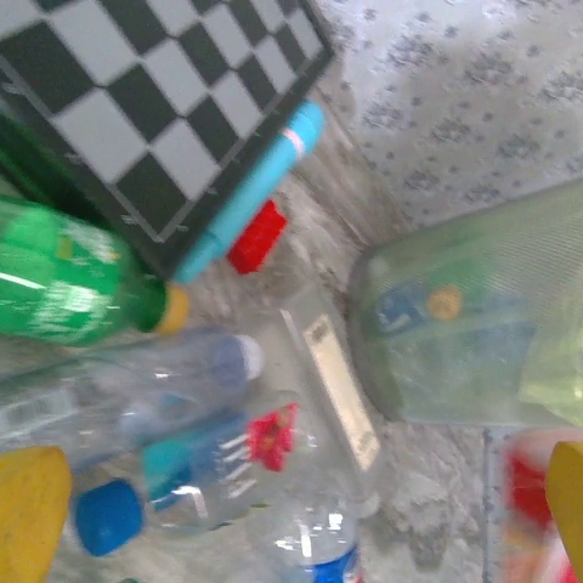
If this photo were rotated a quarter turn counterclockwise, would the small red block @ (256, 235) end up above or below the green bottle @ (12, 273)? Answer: Above
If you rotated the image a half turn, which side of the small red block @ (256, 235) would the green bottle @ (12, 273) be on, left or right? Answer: Right
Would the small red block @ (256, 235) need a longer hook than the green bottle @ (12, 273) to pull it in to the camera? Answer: Yes
